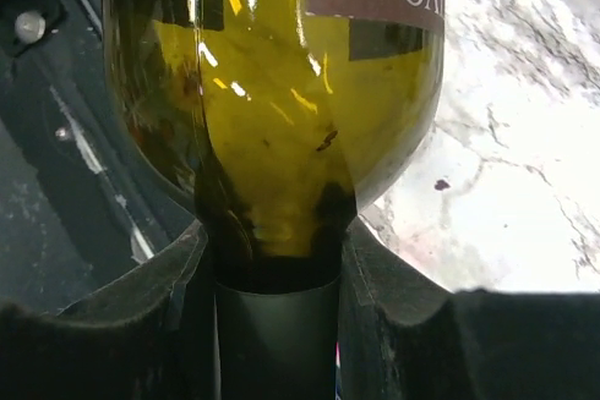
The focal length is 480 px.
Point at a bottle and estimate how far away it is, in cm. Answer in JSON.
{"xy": [274, 5], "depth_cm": 8.9}
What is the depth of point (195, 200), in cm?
10.7
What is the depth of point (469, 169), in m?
0.338
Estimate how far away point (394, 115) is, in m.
0.104
